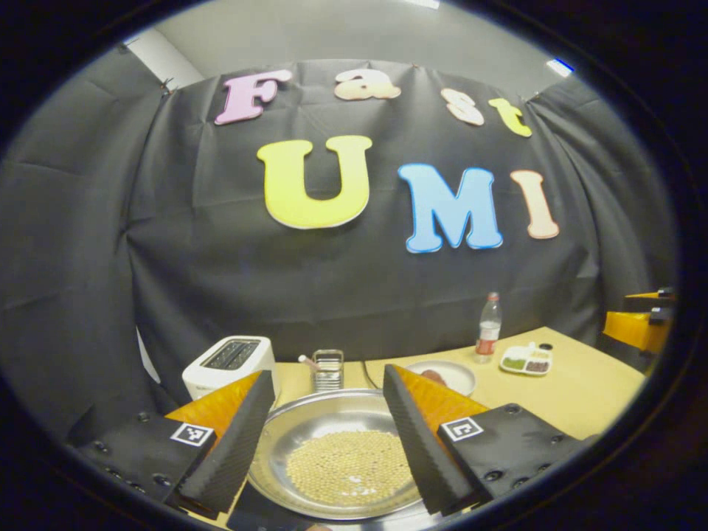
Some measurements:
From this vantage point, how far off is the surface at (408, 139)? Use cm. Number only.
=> 67.4
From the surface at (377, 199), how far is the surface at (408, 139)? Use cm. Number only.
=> 29.3
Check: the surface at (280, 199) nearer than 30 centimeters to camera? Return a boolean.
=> False
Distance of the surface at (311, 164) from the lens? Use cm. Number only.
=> 64.5
